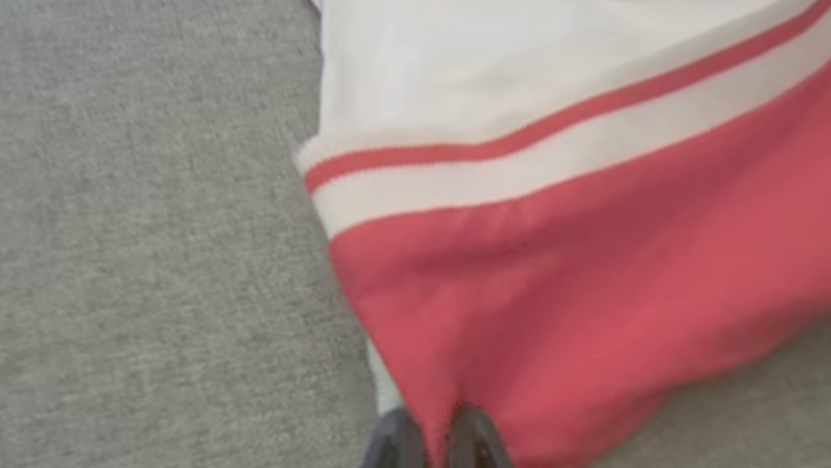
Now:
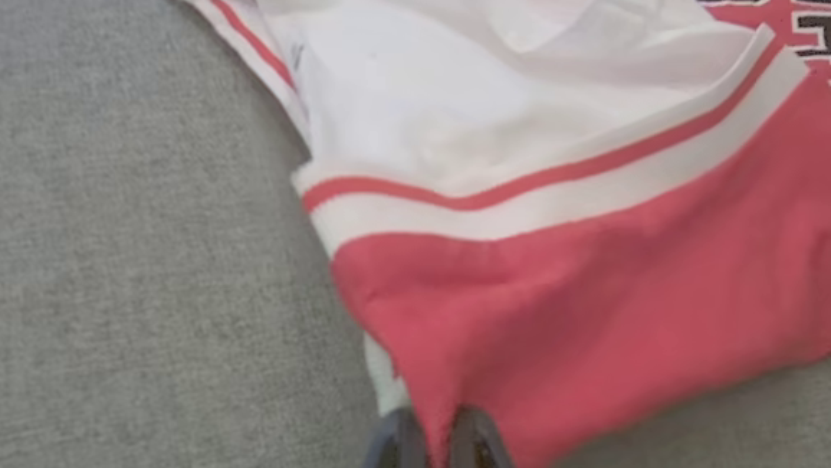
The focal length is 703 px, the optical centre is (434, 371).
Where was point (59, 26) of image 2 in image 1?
[86, 273]
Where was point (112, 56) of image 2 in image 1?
[169, 318]
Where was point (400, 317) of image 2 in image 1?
moved
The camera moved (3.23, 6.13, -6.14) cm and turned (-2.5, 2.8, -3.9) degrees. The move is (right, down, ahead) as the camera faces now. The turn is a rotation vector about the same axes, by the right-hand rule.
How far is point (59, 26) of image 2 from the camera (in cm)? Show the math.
Match in image 1: (86, 273)
Lens distortion: small
Without the rotation = (86, 273) rotated by (2.5, -2.8, 3.9) degrees = (48, 213)
Parallax in y = 213 − 26 = 187 px
Pixels from centre = 213 − 371 = -158 px
Depth = (focal length × move down − pixels from centre × move ahead) ÷ parallax = (703 × 6.13 − (-158) × (-6.14)) ÷ 187 = (4309.39 − 970.12) ÷ 187 = 3339.27 ÷ 187 = 17.9 cm
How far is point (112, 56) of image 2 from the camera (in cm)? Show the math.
Match in image 1: (169, 318)
Lens distortion: small
Without the rotation = (169, 318) rotated by (2.5, -2.8, 3.9) degrees = (133, 266)
Parallax in y = 266 − 56 = 210 px
Pixels from centre = 266 − 371 = -105 px
Depth = (focal length × move down − pixels from centre × move ahead) ÷ parallax = (703 × 6.13 − (-105) × (-6.14)) ÷ 210 = (4309.39 − 644.7) ÷ 210 = 3664.69 ÷ 210 = 17.5 cm
